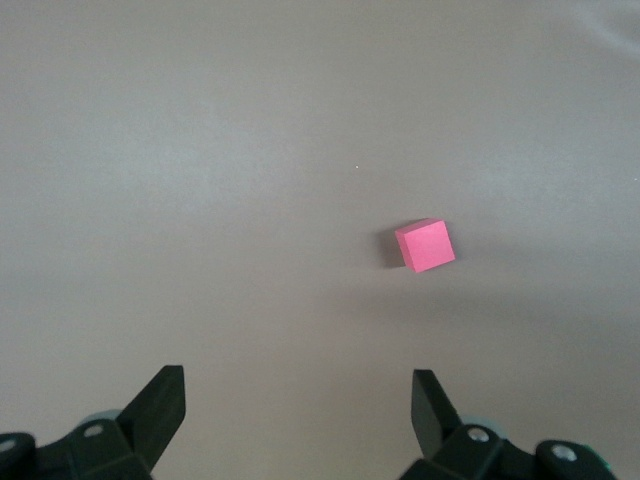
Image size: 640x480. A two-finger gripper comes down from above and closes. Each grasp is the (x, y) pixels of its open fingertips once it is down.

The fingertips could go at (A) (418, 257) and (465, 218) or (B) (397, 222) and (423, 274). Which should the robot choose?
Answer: B

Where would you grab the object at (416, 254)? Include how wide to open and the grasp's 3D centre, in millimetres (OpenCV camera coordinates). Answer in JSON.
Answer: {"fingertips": [[394, 249], [449, 237]], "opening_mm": 84, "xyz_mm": [146, -1, 572]}

